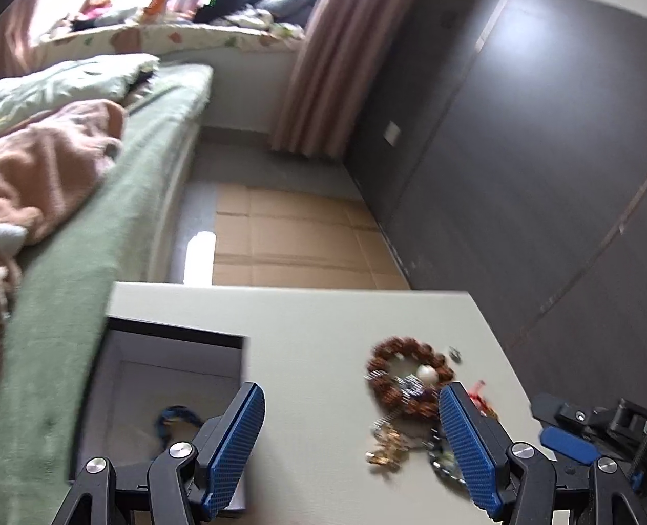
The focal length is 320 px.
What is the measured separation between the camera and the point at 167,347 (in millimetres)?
194

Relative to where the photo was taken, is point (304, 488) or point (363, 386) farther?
point (363, 386)

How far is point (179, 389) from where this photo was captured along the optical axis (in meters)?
0.206

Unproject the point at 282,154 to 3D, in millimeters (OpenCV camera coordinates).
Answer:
(-228, -591, 1647)

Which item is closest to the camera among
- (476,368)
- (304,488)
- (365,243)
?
(304,488)

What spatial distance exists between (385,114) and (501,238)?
909 mm

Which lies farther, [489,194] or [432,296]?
[489,194]

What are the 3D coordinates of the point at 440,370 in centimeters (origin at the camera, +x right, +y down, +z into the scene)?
(11.1, 10.2, 27.2)

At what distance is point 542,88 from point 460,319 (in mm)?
712

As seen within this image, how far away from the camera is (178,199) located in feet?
2.823

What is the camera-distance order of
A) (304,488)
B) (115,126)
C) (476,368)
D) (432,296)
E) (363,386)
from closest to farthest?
1. (304,488)
2. (363,386)
3. (476,368)
4. (432,296)
5. (115,126)

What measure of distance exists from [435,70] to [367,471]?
1.296m

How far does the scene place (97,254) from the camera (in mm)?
280

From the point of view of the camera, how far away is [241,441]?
0.271 ft

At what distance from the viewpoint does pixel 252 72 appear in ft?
4.423

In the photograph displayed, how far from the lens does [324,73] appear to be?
1.314 metres

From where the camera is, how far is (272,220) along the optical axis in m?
1.171

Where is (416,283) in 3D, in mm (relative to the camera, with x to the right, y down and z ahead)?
(325, 71, 1067)

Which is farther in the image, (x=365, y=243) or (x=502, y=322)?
(x=365, y=243)

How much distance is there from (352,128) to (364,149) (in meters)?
0.167

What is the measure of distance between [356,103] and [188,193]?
0.928 m

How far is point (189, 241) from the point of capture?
0.966m

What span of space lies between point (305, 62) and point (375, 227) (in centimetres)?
84.2
